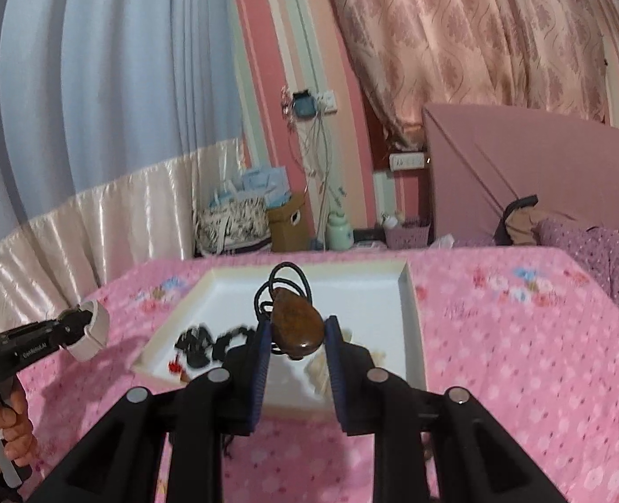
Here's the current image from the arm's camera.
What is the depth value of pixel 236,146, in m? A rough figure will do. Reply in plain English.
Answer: Seen from the camera, pixel 236,146 lies at a depth of 1.12 m.
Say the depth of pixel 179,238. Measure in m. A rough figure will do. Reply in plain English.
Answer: The estimated depth of pixel 179,238 from the camera is 0.71 m.
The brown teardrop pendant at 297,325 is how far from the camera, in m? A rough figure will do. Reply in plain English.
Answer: The range from the camera to the brown teardrop pendant at 297,325 is 0.12 m.
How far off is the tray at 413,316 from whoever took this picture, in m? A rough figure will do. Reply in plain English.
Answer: The tray at 413,316 has a depth from the camera of 0.29 m.
